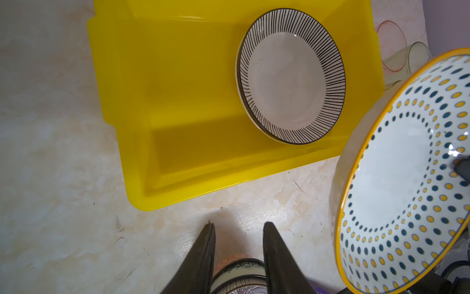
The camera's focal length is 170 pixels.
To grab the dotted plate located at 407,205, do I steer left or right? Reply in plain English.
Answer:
For alignment with the dotted plate located at 407,205, the direction of travel is right.
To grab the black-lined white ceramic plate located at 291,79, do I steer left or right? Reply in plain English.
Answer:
For alignment with the black-lined white ceramic plate located at 291,79, the direction of travel is right.
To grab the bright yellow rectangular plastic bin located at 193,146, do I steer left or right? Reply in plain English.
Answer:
For alignment with the bright yellow rectangular plastic bin located at 193,146, the direction of travel is left.
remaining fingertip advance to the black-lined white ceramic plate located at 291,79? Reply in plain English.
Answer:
The forward distance from the fingertips along the tool axis to the black-lined white ceramic plate located at 291,79 is 24.6 centimetres.
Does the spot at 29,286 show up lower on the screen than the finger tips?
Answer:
Yes.
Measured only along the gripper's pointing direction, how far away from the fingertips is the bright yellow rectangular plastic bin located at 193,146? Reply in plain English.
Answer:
The axial distance from the jaws to the bright yellow rectangular plastic bin located at 193,146 is 16.4 centimetres.
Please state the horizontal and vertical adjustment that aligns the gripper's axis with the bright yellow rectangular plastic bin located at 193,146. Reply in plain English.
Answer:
The sideways and vertical offset from the gripper's axis to the bright yellow rectangular plastic bin located at 193,146 is 6.5 centimetres left and 3.3 centimetres down.
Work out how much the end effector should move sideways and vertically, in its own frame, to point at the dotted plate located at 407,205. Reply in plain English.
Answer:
The sideways and vertical offset from the gripper's axis to the dotted plate located at 407,205 is 19.2 centimetres right and 5.5 centimetres down.
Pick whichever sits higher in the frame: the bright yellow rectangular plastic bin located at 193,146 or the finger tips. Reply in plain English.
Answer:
In the frame, the bright yellow rectangular plastic bin located at 193,146 appears higher than the finger tips.
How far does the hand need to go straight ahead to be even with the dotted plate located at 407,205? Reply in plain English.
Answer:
In the pointing direction, the distance still to close between the jaws and the dotted plate located at 407,205 is 7.1 centimetres.
